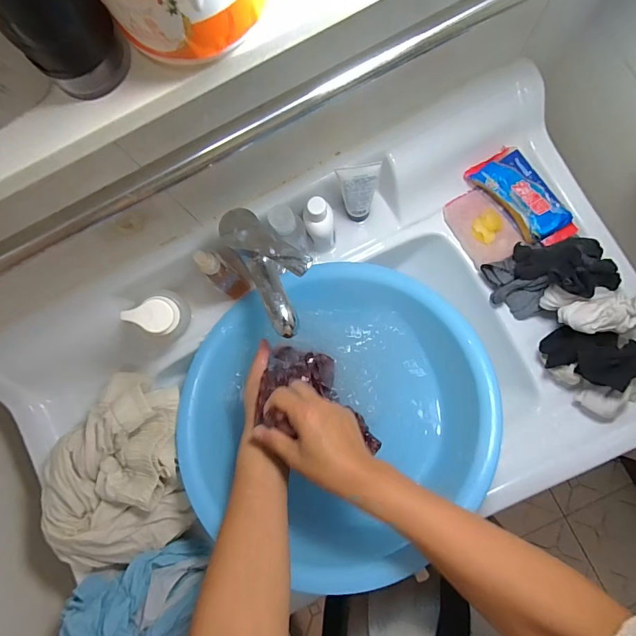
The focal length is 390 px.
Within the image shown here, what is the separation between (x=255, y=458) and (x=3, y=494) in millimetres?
437

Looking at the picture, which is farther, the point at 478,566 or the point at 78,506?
the point at 78,506

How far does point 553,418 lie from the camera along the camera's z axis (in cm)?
50.8

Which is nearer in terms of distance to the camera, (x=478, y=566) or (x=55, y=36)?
(x=55, y=36)

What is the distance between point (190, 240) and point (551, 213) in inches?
18.11

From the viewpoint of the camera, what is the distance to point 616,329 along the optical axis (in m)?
0.442

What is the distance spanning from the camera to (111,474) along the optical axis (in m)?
0.478

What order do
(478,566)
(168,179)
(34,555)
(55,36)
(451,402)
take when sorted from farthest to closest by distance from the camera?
(34,555), (451,402), (478,566), (168,179), (55,36)

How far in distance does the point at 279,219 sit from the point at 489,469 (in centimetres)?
34.5

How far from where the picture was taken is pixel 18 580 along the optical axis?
542 millimetres

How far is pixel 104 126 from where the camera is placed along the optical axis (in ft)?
0.589

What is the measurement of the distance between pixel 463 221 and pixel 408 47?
324 millimetres

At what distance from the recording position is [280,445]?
39.5 centimetres

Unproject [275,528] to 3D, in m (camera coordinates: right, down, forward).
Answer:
(-0.041, 0.202, 0.374)

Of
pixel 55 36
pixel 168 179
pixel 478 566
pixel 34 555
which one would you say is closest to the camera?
pixel 55 36

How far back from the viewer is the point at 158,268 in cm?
51.8

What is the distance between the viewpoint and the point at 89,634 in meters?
0.444

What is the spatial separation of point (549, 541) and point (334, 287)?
120.6cm

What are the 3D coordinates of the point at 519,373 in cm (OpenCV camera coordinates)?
(27.5, 7.6, 53.5)

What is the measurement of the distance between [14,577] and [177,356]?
0.370 metres

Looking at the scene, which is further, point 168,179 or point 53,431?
point 53,431

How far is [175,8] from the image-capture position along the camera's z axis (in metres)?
0.143

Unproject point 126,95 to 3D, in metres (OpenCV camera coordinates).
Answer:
(-0.088, -0.103, 0.181)
